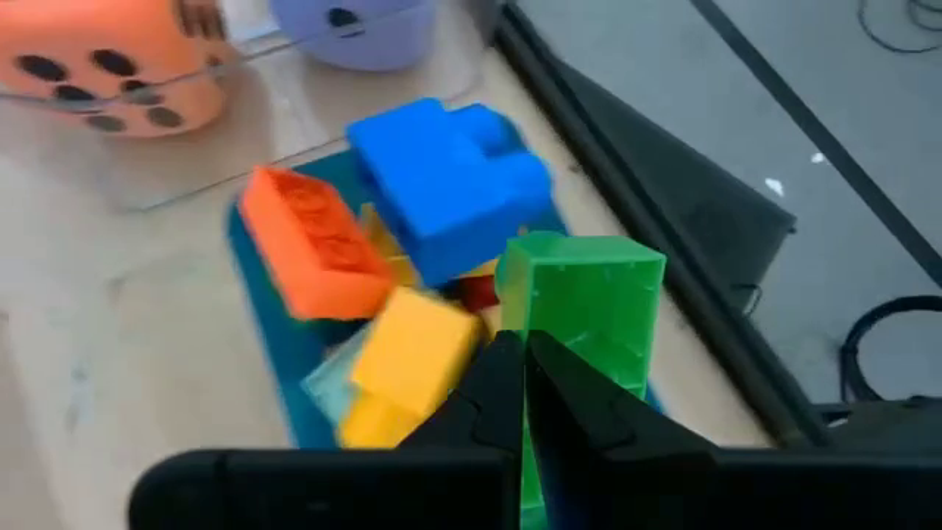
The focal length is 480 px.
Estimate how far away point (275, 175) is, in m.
0.174
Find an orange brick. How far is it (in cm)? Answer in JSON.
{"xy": [331, 274], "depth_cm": 16.2}
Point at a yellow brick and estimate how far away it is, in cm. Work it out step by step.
Pixel: (420, 345)
Opposite edges: (390, 401), (439, 302)
Span in the image = √((439 − 390)² + (401 − 302)²) = 110 px
Real span ≈ 3.7 cm
Depth = focal length × real span / span in the image = 480 × 3.7 / 110 = 16.1 cm
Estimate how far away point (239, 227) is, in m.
0.191
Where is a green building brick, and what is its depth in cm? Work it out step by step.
Pixel: (577, 281)
Opposite edges: (500, 296), (654, 321)
Span in the image = √((654 − 500)² + (321 − 296)²) = 156 px
Real span ≈ 3.7 cm
Depth = focal length × real span / span in the image = 480 × 3.7 / 156 = 11.4 cm
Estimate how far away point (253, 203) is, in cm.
17.4
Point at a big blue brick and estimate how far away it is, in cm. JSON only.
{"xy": [457, 178], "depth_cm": 16.5}
